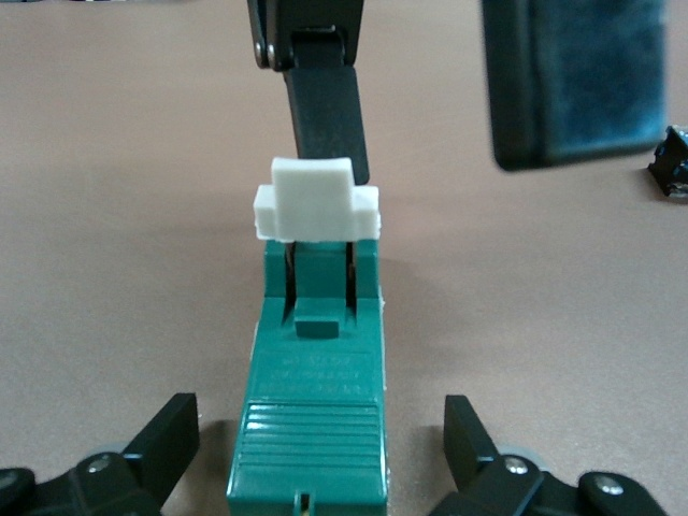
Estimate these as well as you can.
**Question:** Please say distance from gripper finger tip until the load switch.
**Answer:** 4.6 centimeters

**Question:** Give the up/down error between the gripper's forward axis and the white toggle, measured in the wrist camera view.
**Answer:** 8.3 centimeters up

